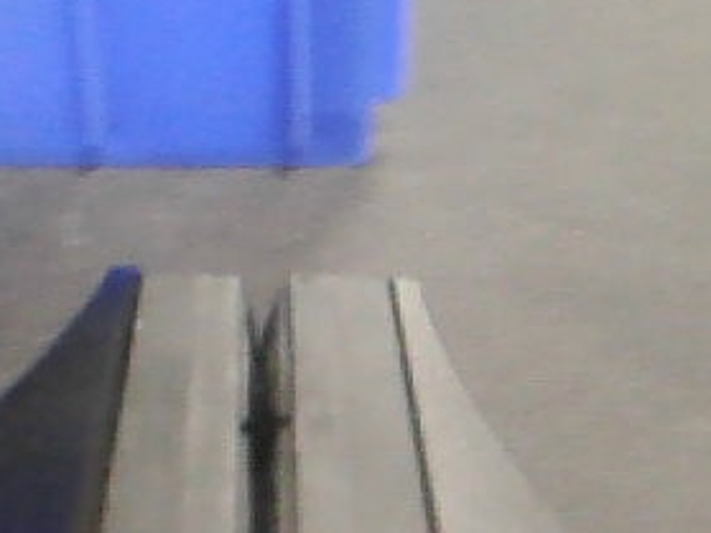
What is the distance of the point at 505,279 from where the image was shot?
1.206 ft

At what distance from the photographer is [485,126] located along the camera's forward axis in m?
0.442

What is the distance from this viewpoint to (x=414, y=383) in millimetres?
99

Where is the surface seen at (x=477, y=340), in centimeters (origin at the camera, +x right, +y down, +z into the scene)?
(3.2, 1.9, 34.5)

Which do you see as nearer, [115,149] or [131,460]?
[131,460]

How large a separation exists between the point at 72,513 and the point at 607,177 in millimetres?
359

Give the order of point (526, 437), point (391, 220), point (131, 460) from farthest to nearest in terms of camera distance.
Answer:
1. point (391, 220)
2. point (526, 437)
3. point (131, 460)

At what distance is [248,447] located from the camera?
0.294 feet

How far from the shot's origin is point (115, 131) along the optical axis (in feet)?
1.304

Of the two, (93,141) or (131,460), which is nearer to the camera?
(131,460)

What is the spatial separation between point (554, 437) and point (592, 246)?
0.285 ft

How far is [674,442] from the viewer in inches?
12.36

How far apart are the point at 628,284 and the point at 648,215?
0.040 meters

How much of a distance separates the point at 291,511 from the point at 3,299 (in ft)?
0.901

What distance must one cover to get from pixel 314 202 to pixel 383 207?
0.070ft

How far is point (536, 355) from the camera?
0.340m

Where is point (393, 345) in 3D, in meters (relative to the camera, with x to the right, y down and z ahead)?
(0.003, 0.006, 0.103)

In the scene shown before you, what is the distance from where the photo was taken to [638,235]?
390 mm

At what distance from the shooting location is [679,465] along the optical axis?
0.308 metres

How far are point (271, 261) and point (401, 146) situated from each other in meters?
0.083

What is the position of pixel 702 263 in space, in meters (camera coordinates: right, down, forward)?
(0.099, -0.002, 0.380)

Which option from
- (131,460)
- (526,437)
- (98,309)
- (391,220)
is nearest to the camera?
(131,460)

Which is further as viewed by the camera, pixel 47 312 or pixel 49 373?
pixel 47 312
